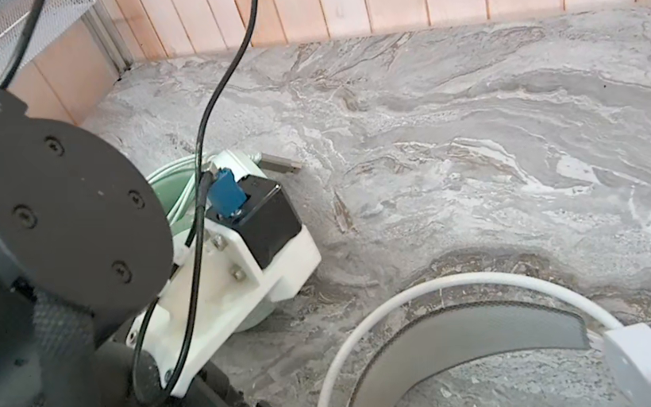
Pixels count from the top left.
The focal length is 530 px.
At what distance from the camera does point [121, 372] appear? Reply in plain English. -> In camera coordinates, point [121, 372] has a depth of 19.6cm.
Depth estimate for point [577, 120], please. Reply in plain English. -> From the lens, point [577, 120] is about 48.1cm away.
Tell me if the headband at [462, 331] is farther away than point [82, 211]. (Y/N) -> Y
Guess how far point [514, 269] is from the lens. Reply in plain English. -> The estimated depth of point [514, 269] from the camera is 40.2cm.
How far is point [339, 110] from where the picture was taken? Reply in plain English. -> Looking through the camera, point [339, 110] is about 60.2cm away.
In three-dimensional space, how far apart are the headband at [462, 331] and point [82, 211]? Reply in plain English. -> As the crow flies, the headband at [462, 331] to point [82, 211] is 29.9cm.
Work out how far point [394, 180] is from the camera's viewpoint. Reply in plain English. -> In camera coordinates, point [394, 180] has a depth of 49.9cm.
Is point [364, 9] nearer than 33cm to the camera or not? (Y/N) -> N
